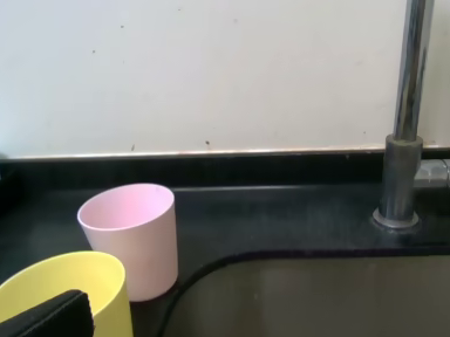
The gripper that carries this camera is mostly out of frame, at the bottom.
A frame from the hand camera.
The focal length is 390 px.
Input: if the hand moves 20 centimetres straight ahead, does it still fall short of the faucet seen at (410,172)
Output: yep
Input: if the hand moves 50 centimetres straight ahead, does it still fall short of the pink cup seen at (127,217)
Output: nope
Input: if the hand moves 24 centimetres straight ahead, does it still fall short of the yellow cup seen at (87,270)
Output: nope
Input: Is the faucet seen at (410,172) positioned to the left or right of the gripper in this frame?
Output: right
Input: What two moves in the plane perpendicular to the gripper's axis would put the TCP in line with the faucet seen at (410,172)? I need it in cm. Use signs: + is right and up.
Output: (12.9, -9.4)
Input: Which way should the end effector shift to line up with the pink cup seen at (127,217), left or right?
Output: left
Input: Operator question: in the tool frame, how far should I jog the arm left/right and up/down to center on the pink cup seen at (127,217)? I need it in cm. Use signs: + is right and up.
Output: (-13.9, -11.0)
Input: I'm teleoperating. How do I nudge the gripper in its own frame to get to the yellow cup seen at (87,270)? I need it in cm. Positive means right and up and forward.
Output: (-13.1, -9.7, 12.9)
